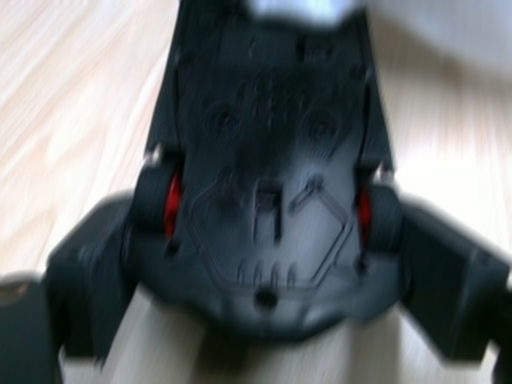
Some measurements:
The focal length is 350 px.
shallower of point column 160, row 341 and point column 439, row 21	point column 160, row 341
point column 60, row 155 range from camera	135 mm
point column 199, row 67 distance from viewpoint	94 mm
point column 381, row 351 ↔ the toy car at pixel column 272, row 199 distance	56 mm
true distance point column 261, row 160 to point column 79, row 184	83 mm
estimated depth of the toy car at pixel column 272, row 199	81 mm
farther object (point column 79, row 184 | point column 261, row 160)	point column 79, row 184
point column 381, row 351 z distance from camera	99 mm
